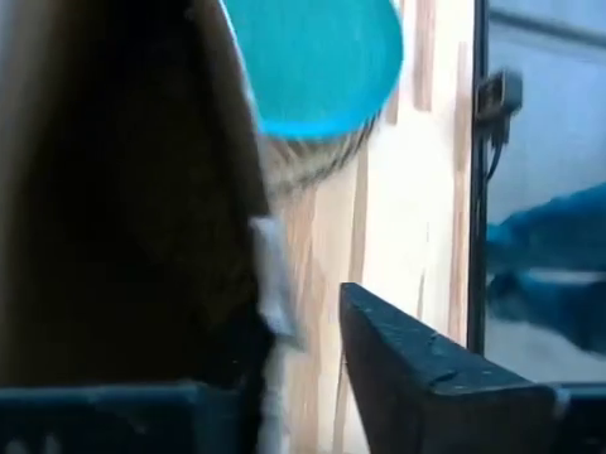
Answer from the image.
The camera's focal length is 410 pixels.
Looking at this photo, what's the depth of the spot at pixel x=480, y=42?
From the viewpoint of this photo, the spot at pixel x=480, y=42 is 55.3 centimeters away.

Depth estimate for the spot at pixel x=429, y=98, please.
The image puts the spot at pixel x=429, y=98 at a depth of 51.6 centimeters.

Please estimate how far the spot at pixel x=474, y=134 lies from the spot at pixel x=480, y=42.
The real-world distance between the spot at pixel x=474, y=134 and the spot at pixel x=480, y=42 is approximately 13.2 centimeters.

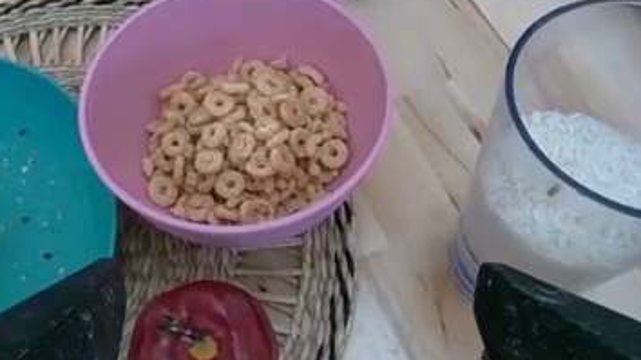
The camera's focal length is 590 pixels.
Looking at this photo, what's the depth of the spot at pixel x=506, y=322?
From the viewpoint of this photo, the spot at pixel x=506, y=322 is 10.0 centimeters away.

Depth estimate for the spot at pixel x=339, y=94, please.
The image puts the spot at pixel x=339, y=94 at a depth of 33.8 centimeters.

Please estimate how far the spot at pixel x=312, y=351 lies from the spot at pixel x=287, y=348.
The real-world distance between the spot at pixel x=312, y=351 and the spot at pixel x=287, y=348 is approximately 1.3 centimeters.

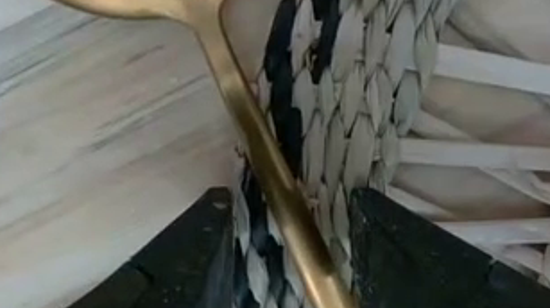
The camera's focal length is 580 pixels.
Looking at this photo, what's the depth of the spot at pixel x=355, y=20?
From the viewpoint of this photo, the spot at pixel x=355, y=20 is 9.4 centimeters away.

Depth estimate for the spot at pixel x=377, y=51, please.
The image puts the spot at pixel x=377, y=51 at a depth of 9.6 centimeters.

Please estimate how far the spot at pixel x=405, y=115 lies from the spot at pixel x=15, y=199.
The real-world distance between the spot at pixel x=405, y=115 and the spot at pixel x=15, y=199 is approximately 7.3 centimeters.

